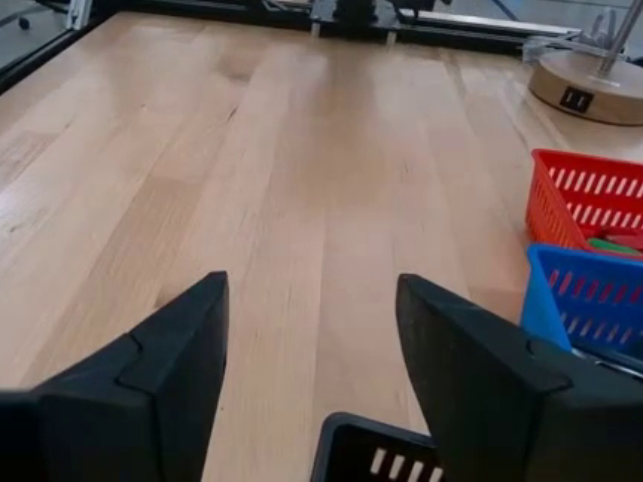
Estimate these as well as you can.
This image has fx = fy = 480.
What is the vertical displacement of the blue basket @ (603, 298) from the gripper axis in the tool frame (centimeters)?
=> 8 down
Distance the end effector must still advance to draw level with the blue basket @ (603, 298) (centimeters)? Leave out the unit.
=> 13
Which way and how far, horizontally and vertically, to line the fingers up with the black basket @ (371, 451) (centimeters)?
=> 3 to the right, 8 down
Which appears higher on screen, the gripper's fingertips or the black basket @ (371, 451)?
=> the gripper's fingertips
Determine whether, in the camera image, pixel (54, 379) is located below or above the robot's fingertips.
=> below
